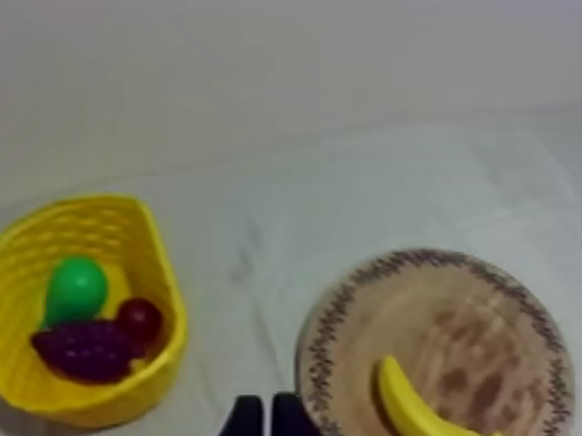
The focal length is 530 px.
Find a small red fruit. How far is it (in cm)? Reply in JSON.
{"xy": [138, 322], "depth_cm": 52.8}
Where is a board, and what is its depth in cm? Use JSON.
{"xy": [485, 331], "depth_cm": 55.7}
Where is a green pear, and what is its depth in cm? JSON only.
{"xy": [74, 291], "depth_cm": 55.2}
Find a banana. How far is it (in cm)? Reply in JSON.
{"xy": [427, 420], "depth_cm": 48.6}
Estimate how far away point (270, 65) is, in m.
0.644
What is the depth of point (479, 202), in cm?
67.9
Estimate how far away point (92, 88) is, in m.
0.599
